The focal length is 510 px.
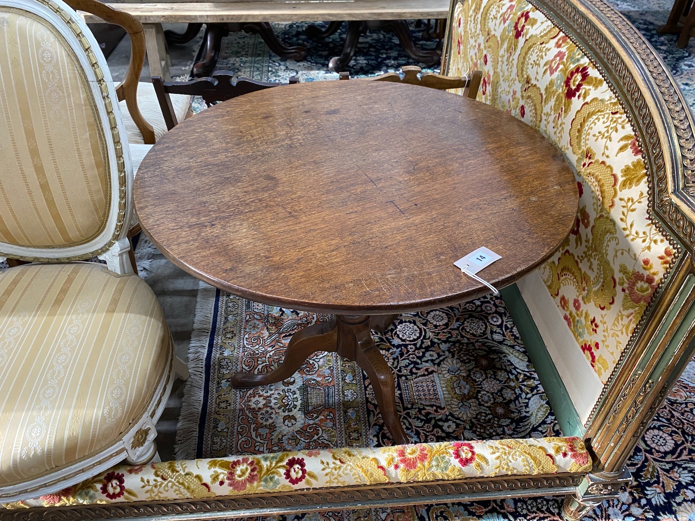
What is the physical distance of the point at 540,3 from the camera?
1.17 meters

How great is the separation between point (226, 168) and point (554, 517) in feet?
3.22

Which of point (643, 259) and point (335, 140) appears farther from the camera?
point (335, 140)

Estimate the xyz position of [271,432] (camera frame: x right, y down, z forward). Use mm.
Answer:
(-182, 409, 1214)

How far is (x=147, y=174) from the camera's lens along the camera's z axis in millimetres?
927

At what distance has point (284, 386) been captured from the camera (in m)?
1.32

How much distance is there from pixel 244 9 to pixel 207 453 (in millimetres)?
2163

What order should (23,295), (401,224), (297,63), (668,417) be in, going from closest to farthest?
(401,224), (23,295), (668,417), (297,63)

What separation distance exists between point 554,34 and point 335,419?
1.01 meters

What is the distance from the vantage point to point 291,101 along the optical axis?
118 cm

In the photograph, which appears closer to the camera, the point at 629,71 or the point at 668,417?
the point at 629,71

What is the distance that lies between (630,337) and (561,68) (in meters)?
0.57

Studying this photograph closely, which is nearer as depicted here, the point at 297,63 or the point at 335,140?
the point at 335,140

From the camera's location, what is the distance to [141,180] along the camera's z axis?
91 cm

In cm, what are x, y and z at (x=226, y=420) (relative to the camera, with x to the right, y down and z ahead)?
(-29, 39, 124)

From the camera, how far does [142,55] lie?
1.49m

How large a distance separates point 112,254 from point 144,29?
73.6 inches

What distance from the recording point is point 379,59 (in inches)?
115

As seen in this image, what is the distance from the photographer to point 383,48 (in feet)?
10.0

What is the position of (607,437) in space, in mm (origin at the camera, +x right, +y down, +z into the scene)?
(489, 334, 959)

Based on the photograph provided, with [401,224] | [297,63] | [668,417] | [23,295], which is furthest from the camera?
[297,63]

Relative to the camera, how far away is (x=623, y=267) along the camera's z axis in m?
0.91

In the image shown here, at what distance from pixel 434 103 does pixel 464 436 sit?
78cm
